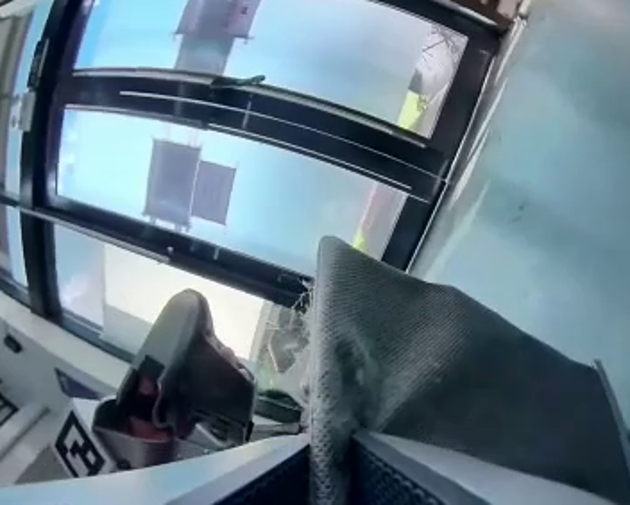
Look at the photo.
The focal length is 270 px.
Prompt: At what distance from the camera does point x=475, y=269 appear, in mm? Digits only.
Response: 736

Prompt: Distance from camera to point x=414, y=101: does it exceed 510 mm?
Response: Yes

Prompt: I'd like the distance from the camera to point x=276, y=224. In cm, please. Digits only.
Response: 139.5

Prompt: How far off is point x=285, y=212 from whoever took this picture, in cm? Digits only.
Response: 137.4

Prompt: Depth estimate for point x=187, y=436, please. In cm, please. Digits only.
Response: 18.2

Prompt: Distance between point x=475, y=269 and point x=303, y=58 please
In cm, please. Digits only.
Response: 118.8

